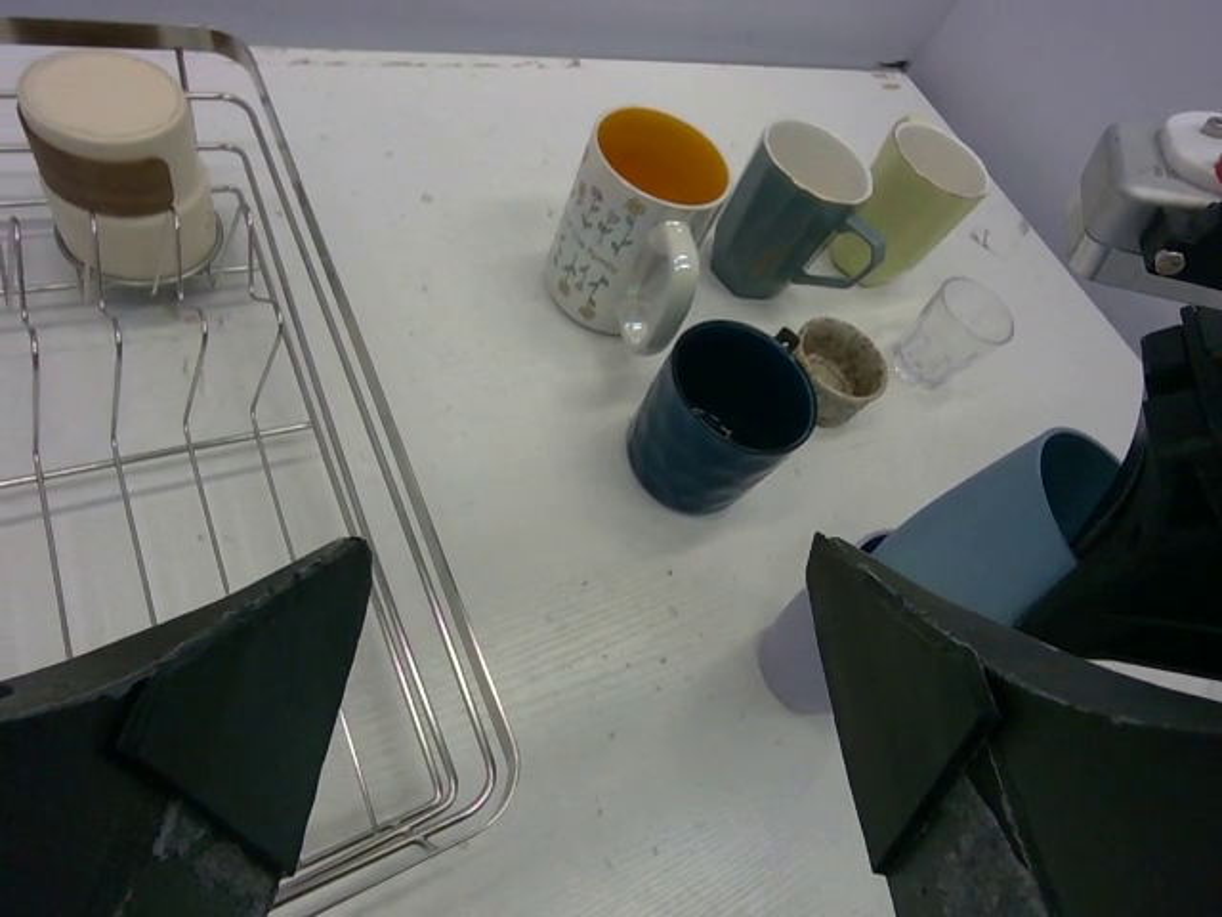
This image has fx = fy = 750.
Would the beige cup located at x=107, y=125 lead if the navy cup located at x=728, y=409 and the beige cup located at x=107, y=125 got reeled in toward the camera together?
yes
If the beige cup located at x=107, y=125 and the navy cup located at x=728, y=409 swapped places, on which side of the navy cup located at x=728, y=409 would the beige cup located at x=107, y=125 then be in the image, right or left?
right
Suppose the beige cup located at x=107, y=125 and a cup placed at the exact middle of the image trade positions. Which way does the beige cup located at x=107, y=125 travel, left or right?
right
